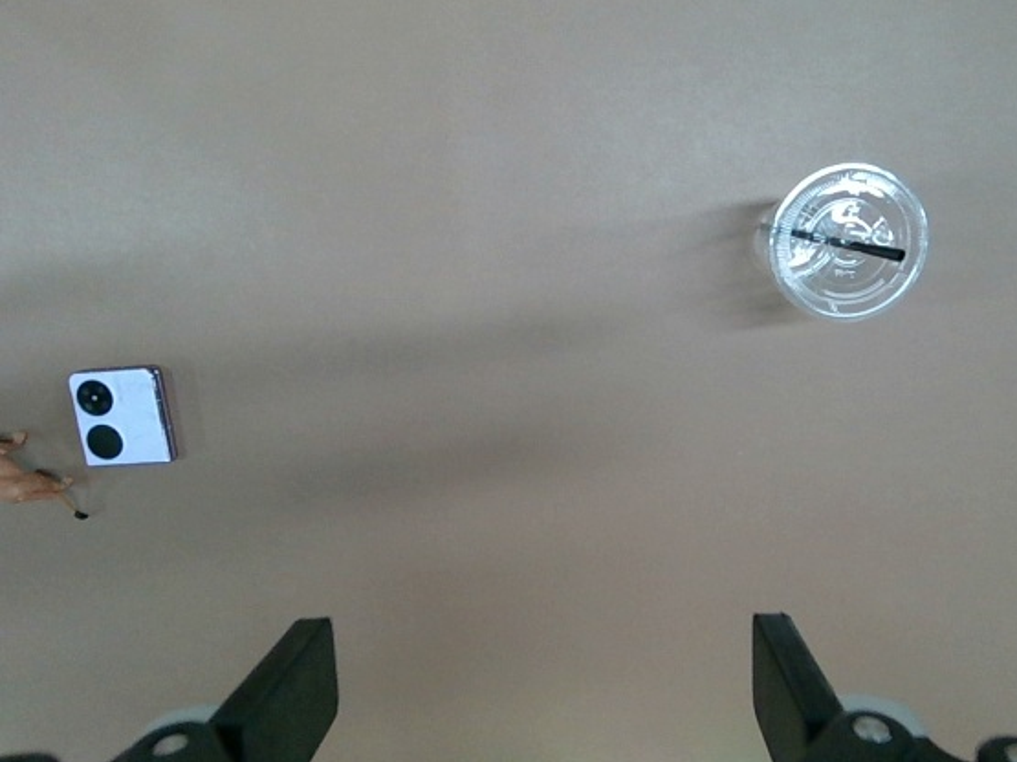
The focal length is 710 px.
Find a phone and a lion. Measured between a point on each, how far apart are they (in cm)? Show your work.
Phone: pixel (120, 416), depth ≈ 60.6 cm
Lion: pixel (28, 475), depth ≈ 60.5 cm
Offset in the image plane ≈ 9.3 cm
Depth offset = 60.6 - 60.5 = 0.1 cm
Straight-line distance = √(offset in the image plane² + depth offset²) = √(9.3² + 0.1²) = 9.3 cm
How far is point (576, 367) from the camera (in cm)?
60.6
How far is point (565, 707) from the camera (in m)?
0.673
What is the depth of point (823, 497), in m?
0.623
